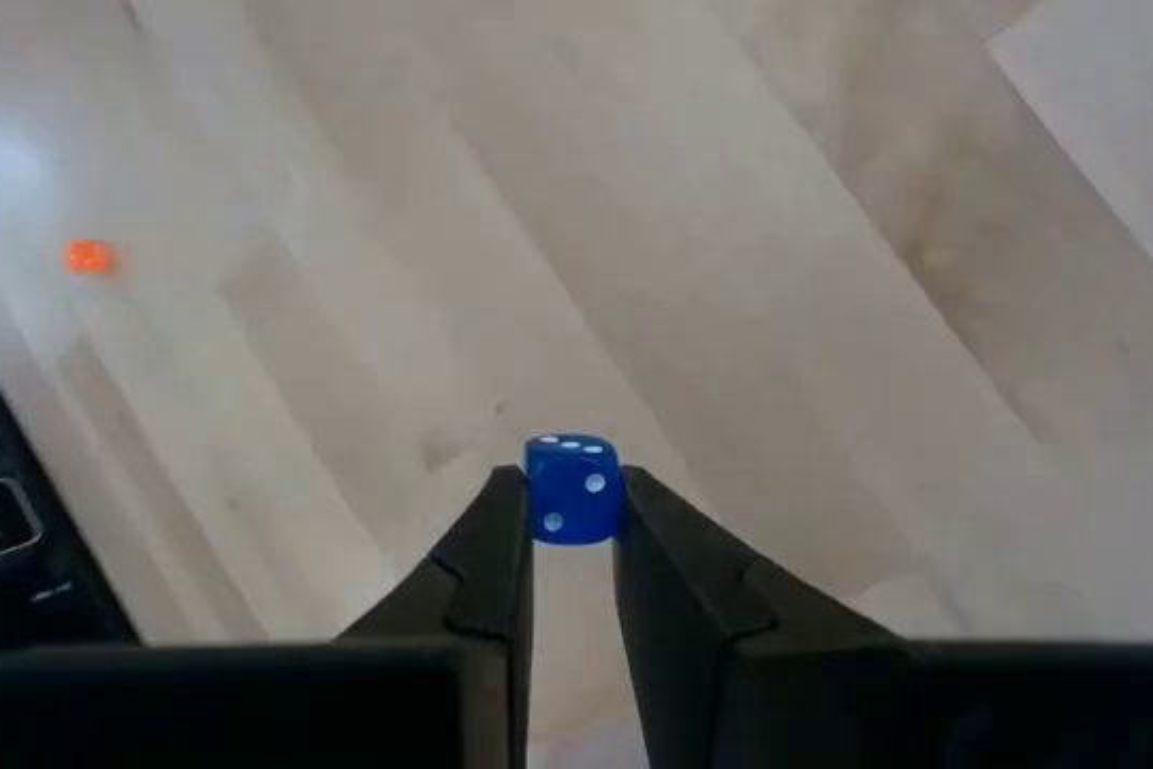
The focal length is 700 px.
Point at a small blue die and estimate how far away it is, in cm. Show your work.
Location: (573, 473)
Opposite edges: (530, 489), (622, 489)
Span in the image = 622 - 530 = 92 px
True span ~ 1.3 cm
Distance = focal length * true span / span in the image = 700 * 1.3 / 92 = 9.9 cm
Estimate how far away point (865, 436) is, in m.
0.220
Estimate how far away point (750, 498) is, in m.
0.238
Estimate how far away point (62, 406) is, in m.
0.391
